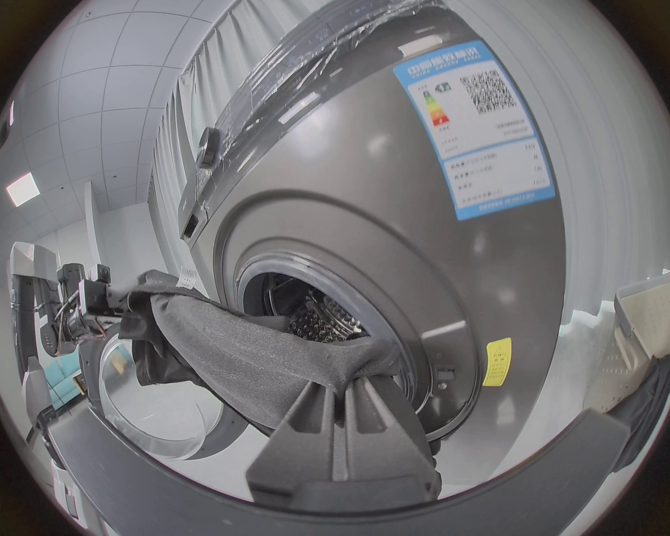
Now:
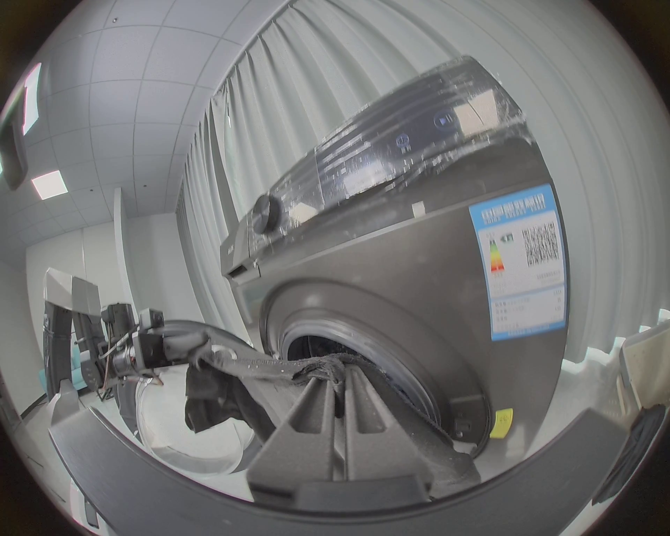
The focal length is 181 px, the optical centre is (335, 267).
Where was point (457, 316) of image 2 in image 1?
[405, 194]
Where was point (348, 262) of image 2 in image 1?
[279, 165]
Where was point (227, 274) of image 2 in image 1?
[183, 234]
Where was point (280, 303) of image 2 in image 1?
[229, 248]
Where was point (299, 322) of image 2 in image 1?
[250, 261]
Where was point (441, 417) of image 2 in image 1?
[414, 359]
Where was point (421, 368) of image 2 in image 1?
[377, 289]
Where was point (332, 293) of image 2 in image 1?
[270, 213]
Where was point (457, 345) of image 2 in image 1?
[414, 239]
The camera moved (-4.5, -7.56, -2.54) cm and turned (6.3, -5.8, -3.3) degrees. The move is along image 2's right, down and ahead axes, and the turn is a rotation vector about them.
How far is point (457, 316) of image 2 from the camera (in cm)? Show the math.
In image 1: (405, 194)
Lens distortion: too large to triangulate
Depth by eye ≈ 13.6 cm
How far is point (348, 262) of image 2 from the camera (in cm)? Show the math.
In image 1: (279, 165)
Lens distortion: too large to triangulate
Depth by eye ≈ 19.2 cm
